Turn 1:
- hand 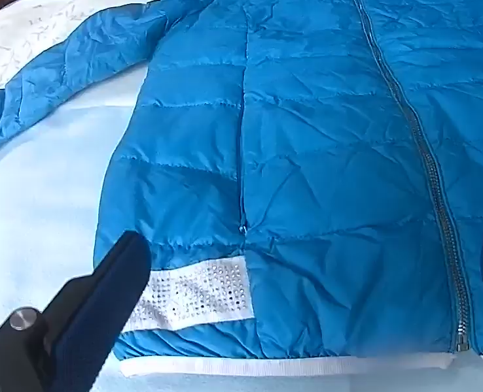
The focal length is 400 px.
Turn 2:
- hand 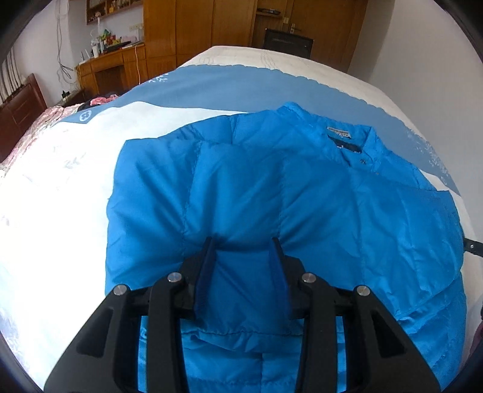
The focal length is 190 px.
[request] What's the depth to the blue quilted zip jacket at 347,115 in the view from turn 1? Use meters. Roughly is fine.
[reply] Roughly 0.29 m from the viewpoint.
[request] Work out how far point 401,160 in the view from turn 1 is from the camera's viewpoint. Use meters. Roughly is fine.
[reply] 0.25 m, roughly.
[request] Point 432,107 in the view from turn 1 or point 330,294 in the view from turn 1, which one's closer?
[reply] point 330,294 in the view from turn 1
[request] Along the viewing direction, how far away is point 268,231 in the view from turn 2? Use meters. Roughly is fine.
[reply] 0.12 m.
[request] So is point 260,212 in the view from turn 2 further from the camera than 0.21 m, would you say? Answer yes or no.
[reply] no
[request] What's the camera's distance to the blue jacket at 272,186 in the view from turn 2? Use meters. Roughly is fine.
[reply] It's about 0.14 m away.
